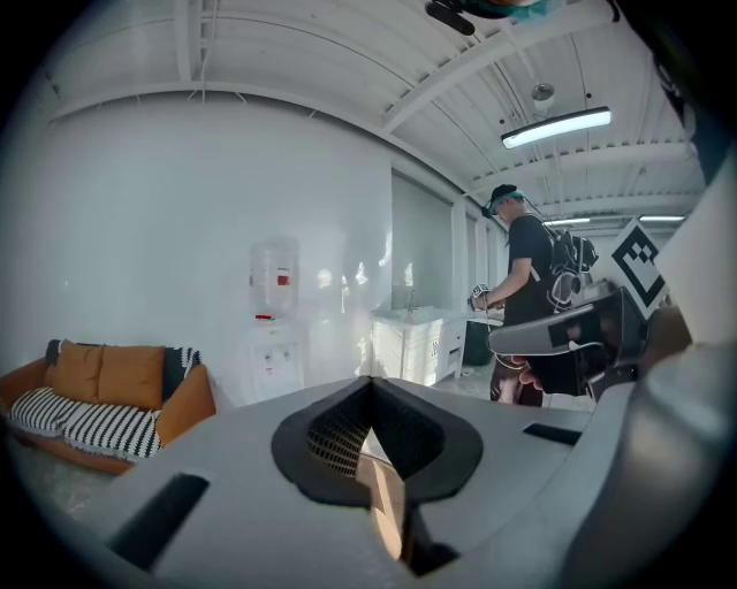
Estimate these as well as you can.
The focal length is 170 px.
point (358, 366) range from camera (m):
1.60
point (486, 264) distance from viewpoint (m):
3.36
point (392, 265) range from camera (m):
1.79
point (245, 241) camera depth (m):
1.04
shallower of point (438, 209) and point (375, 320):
point (375, 320)
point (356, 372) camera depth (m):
1.59
